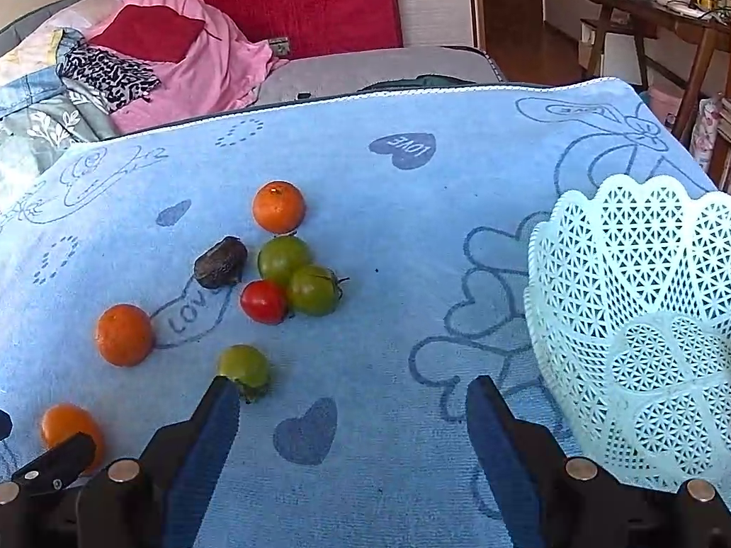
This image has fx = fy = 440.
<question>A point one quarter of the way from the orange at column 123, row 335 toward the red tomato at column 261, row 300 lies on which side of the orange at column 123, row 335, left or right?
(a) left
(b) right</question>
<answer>(b)</answer>
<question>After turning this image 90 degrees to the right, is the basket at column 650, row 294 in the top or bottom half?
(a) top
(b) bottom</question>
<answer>(b)</answer>
